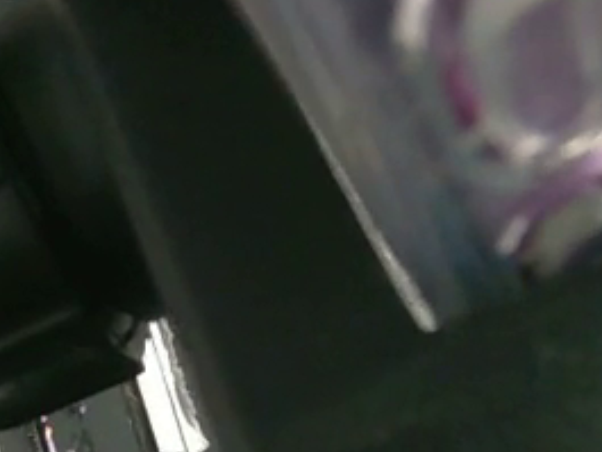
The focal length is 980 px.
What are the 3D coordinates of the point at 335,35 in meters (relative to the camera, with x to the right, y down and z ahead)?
(0.002, -0.011, 0.063)

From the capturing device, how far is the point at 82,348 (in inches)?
2.99

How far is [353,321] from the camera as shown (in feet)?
0.21

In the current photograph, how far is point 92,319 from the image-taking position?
7.4 cm

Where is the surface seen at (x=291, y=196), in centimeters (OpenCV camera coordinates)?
(-0.1, -0.2, 6.5)

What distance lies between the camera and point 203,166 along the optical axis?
0.212ft

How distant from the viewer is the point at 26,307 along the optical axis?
2.81 inches

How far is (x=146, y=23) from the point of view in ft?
0.21

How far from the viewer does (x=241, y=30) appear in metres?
0.06

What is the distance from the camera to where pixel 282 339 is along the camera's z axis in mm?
65

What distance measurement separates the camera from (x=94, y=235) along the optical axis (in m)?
0.07
